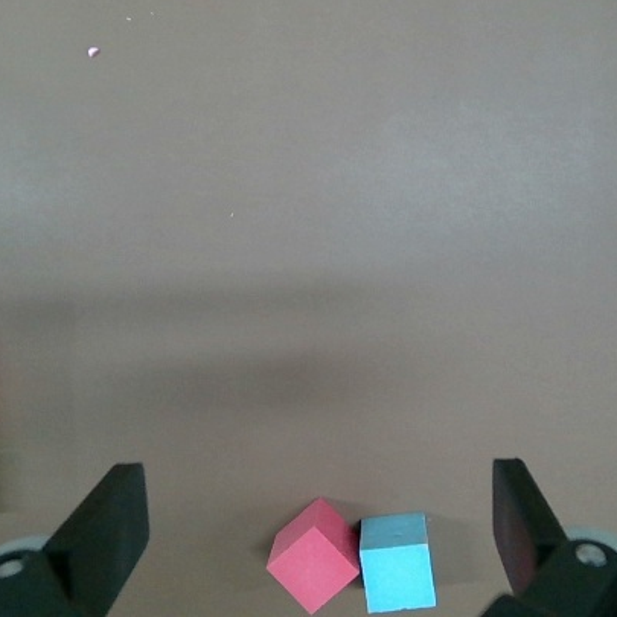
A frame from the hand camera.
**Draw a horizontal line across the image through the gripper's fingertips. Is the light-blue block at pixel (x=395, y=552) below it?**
yes

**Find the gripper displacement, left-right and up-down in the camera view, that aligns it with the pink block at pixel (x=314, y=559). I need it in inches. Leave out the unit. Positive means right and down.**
[-1.0, +9.8]

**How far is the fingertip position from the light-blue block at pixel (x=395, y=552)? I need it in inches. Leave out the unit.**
16.2

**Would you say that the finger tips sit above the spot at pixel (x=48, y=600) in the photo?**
yes

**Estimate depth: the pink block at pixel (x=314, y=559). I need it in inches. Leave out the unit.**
20.4

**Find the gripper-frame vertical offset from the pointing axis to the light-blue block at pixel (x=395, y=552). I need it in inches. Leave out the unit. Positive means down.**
+9.6

